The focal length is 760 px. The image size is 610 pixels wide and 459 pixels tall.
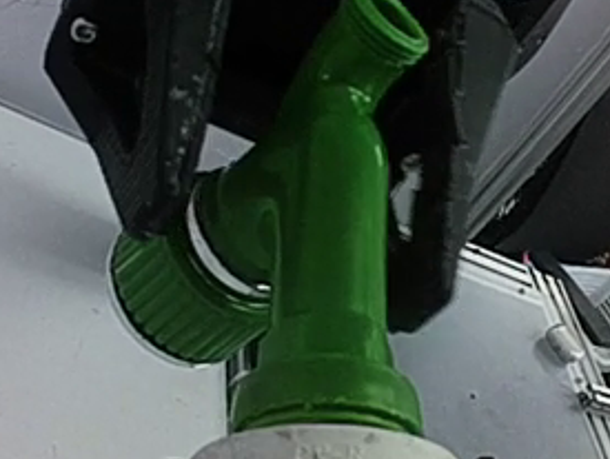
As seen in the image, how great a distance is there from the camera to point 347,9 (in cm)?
14.1

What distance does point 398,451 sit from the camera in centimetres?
8.8

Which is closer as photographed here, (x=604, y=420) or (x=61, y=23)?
(x=61, y=23)

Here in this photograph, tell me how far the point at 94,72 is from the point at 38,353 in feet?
1.597

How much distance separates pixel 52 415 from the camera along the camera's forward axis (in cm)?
56.0

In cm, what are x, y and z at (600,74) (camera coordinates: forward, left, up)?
(82.9, -34.8, 17.7)

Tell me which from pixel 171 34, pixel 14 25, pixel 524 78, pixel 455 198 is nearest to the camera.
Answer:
pixel 171 34

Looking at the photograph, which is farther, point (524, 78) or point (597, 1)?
point (524, 78)

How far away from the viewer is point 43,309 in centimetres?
62.6

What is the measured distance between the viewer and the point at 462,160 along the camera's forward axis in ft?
0.508

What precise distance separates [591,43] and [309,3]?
740 mm

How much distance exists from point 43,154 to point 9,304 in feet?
0.676

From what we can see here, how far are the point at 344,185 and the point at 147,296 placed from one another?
0.201 ft

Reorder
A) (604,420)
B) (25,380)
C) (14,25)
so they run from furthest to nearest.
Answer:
1. (604,420)
2. (14,25)
3. (25,380)

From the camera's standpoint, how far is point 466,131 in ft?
0.520

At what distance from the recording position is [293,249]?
0.118m

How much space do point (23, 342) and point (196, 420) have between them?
6.32 inches

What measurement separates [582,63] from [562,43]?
4.1 centimetres

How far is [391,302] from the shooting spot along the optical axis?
14.7cm

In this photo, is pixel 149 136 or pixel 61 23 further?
pixel 61 23

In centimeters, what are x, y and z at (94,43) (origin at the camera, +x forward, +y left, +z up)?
(15.9, 4.7, 4.0)

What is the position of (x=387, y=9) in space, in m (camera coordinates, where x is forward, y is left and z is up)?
(0.146, -0.016, 0.044)

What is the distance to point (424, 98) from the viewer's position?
16.5 cm
